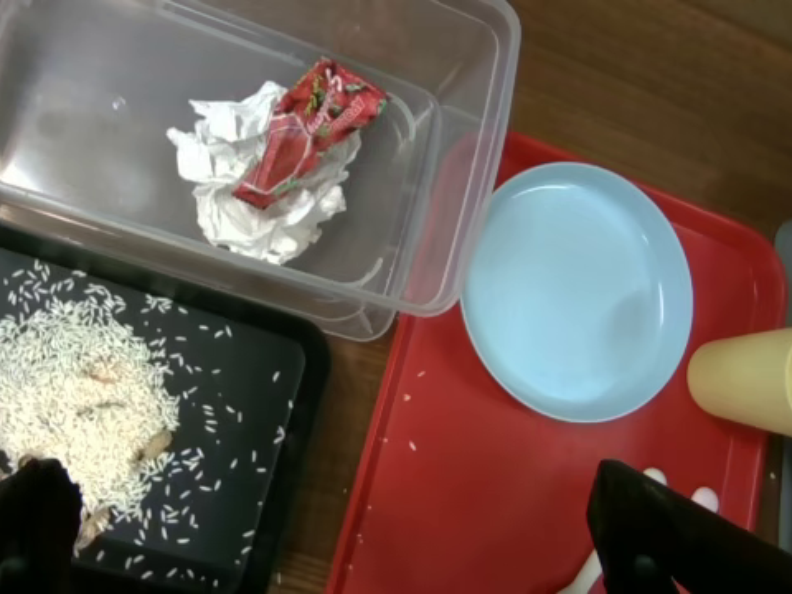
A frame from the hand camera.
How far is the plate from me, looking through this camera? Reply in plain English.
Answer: 39.4 centimeters or so.
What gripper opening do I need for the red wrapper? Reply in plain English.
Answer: Looks like 4.0 centimeters.
